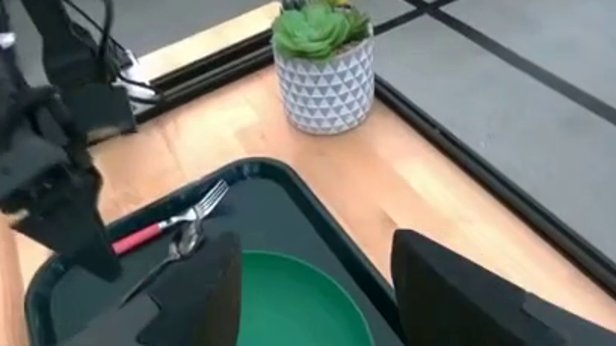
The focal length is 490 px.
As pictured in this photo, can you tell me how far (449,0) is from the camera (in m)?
2.431

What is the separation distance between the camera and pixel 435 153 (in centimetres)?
62.7

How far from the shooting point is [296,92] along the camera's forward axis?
634 mm

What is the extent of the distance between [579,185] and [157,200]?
1446 mm

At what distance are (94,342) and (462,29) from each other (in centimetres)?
241.3

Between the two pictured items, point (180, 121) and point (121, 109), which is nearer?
point (121, 109)

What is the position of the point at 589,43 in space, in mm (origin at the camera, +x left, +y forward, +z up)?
(-1147, 2083, 534)

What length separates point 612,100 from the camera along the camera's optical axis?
6.075 ft

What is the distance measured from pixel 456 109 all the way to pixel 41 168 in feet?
5.909

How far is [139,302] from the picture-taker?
69mm

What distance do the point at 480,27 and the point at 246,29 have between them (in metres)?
1.682

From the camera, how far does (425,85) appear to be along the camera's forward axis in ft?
6.666

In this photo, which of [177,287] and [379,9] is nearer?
[177,287]

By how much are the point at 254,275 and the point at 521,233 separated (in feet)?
0.939

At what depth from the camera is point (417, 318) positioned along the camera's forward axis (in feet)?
0.307

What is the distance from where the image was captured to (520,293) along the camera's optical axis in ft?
0.252

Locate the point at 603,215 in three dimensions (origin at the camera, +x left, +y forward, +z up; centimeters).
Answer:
(-88.2, 154.0, -12.6)

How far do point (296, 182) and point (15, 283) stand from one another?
1.187 feet

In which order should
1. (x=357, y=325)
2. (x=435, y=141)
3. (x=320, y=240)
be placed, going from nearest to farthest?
(x=357, y=325) → (x=320, y=240) → (x=435, y=141)

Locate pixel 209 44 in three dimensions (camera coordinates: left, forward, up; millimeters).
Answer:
(177, 853, 228)

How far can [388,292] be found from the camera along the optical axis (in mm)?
491

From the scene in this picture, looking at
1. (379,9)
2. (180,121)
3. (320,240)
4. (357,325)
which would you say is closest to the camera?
(357,325)

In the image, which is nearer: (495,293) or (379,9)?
(495,293)
